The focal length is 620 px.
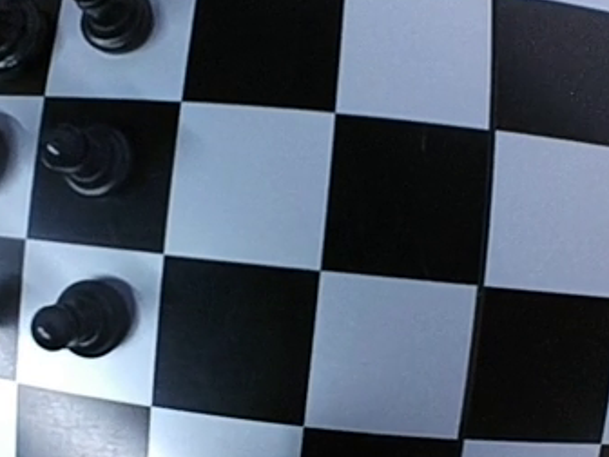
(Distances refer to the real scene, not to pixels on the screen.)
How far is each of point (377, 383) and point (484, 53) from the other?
71mm

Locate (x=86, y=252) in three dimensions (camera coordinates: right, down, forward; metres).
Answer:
(-0.045, 0.005, 0.123)

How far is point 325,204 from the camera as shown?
121mm

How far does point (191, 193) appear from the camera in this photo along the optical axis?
122mm

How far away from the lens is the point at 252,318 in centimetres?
12.1

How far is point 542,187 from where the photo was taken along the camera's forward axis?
0.394 ft

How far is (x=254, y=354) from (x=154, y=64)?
64mm

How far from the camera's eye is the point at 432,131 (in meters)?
0.122

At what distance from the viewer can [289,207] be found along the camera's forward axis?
0.122 m

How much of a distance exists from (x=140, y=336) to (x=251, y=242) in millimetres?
30

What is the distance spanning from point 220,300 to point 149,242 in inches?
0.73

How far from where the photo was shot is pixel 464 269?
0.393ft

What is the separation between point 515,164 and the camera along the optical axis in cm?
12.1

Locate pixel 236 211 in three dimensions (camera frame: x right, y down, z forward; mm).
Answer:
(-13, -3, 122)
